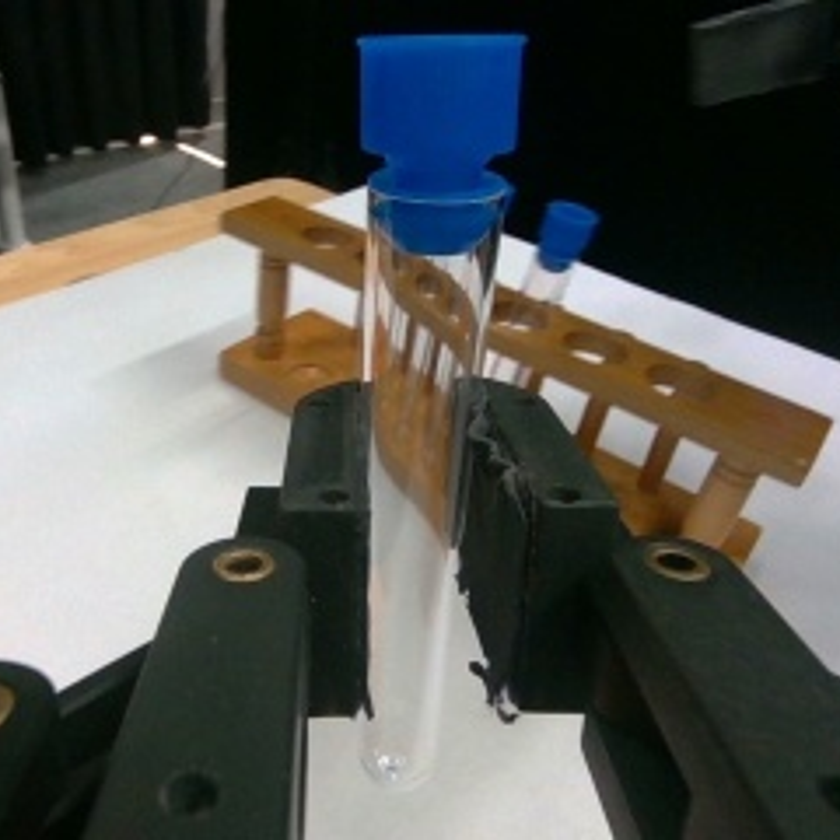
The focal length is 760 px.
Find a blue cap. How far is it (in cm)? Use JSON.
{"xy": [439, 85], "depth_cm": 6.3}
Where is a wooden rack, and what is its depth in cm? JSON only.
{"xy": [761, 435], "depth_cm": 22.8}
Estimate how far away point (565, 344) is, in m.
0.268
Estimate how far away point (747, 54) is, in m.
0.238
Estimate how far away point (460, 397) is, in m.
0.079
